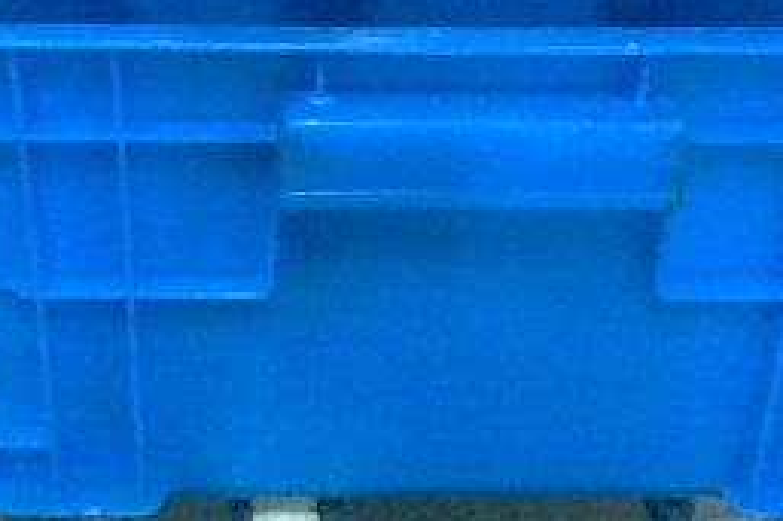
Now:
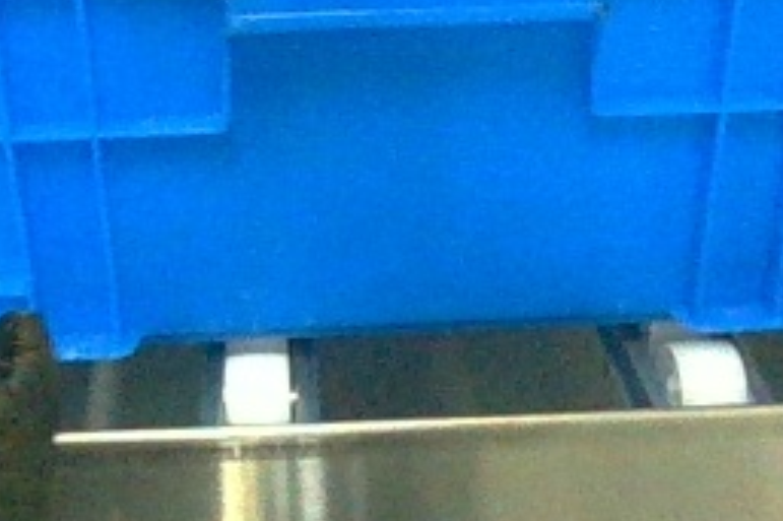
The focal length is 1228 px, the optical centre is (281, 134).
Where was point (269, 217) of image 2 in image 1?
[308, 382]
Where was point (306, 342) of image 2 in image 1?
[336, 502]
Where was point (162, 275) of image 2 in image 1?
[192, 434]
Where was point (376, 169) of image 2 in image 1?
[423, 340]
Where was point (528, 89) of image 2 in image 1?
[589, 268]
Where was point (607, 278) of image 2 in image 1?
[658, 456]
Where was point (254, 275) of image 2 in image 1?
[288, 438]
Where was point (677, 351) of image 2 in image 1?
out of view
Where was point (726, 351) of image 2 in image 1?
out of view
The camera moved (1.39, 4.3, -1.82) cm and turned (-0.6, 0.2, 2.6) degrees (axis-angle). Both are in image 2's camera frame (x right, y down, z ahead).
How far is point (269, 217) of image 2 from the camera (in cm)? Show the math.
Same point in image 1: (308, 382)
Lens distortion: small
Corrected for the turn = (308, 382) rotated by (0.6, -0.2, -2.6) degrees = (315, 367)
Disparity in y = 367 - 217 = 150 px
Pixels from centre = 367 - 134 = 233 px
Depth = (focal length * move down - pixels from centre * move ahead) / disparity = (1228 * 4.3 - 233 * (-1.82)) / 150 = (5280.4 - (-424.06)) / 150 = 5704.46 / 150 = 38.0 cm
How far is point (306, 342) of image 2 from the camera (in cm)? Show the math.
Same point in image 1: (336, 502)
Lens distortion: small
Corrected for the turn = (336, 502) rotated by (0.6, -0.2, -2.6) degrees = (348, 485)
Disparity in y = 485 - 342 = 143 px
Pixels from centre = 485 - 134 = 351 px
Depth = (focal length * move down - pixels from centre * move ahead) / disparity = (1228 * 4.3 - 351 * (-1.82)) / 143 = (5280.4 - (-638.82)) / 143 = 5919.22 / 143 = 41.4 cm
